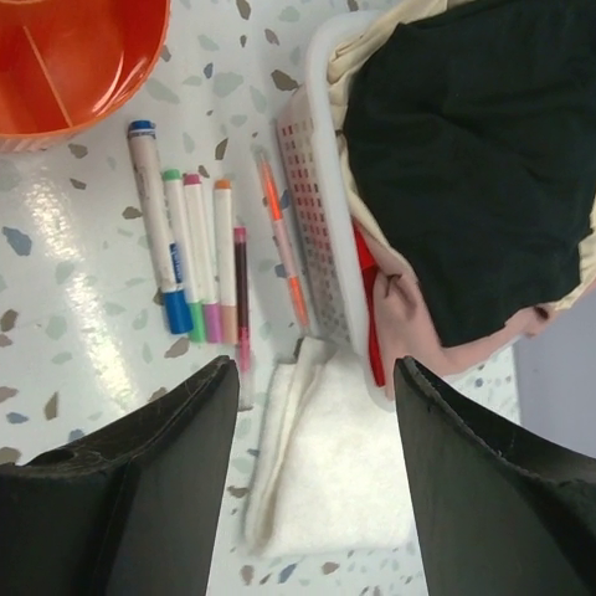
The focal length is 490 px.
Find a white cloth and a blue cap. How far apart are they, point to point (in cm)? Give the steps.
White cloth: pixel (329, 491), depth ≈ 42.1 cm
Blue cap: pixel (178, 313), depth ≈ 34.1 cm
Gap across the image ≈ 18.8 cm
Depth gap = 42.1 − 34.1 = 8.0 cm
Distance = √(gap across the image² + depth gap²) = √(18.8² + 8.0²) = 20.4 cm
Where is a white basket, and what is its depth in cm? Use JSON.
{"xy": [332, 232], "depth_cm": 30.0}
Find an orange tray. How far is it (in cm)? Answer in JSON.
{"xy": [13, 75], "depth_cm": 25.0}
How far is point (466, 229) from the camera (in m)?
0.329
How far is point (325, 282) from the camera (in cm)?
37.6
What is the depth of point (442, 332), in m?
0.309
